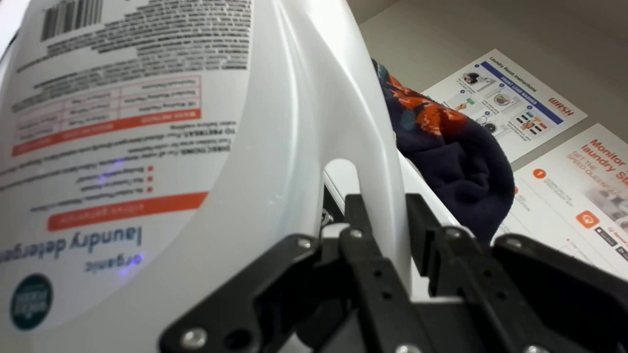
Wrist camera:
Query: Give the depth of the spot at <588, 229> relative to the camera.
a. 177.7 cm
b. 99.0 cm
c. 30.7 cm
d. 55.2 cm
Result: b
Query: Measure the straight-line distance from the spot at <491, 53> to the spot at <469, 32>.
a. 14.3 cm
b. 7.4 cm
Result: a
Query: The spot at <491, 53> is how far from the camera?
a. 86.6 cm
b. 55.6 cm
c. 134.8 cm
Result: c
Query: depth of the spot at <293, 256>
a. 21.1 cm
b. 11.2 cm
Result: b
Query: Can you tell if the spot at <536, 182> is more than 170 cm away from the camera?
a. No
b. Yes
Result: a
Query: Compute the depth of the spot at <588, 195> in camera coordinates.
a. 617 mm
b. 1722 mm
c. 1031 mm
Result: c
